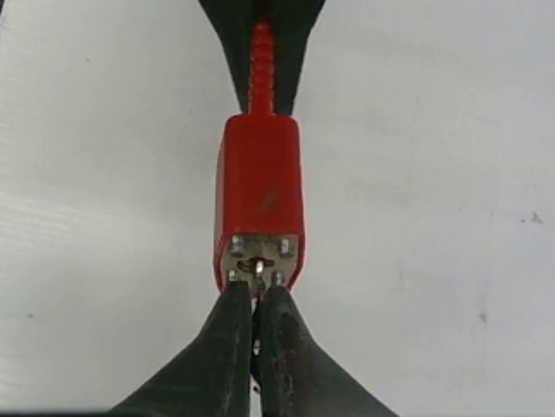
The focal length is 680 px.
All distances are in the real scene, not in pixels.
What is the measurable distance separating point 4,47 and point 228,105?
0.095 metres

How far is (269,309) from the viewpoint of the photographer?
12.6 cm

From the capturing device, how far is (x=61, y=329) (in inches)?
10.02

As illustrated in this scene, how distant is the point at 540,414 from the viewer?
32.2 centimetres

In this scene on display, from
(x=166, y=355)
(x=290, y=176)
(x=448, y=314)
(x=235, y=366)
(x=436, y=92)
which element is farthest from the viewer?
(x=436, y=92)

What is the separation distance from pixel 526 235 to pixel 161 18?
20.5 cm

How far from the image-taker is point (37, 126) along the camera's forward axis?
10.51 inches

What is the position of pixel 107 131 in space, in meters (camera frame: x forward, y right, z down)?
(0.276, -0.070, -0.031)

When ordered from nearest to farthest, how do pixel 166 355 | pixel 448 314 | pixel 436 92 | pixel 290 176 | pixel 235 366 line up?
pixel 235 366, pixel 290 176, pixel 166 355, pixel 448 314, pixel 436 92

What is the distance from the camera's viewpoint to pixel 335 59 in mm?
322

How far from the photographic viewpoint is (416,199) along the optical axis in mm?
321

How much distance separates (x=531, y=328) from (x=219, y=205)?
234 mm

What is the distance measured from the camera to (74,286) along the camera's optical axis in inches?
10.22

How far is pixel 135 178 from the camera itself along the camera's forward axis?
0.277 m

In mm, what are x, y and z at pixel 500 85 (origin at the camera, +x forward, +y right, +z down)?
(354, 116, -64)

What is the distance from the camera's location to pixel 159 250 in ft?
0.899

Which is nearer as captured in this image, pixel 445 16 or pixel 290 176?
pixel 290 176

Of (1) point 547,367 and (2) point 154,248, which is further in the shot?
(1) point 547,367

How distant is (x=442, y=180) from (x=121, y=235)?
156 millimetres

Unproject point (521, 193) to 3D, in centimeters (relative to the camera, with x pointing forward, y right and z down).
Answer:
(34.4, 12.3, -0.7)

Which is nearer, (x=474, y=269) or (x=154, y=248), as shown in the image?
(x=154, y=248)

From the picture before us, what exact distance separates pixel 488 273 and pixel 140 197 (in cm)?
17.0
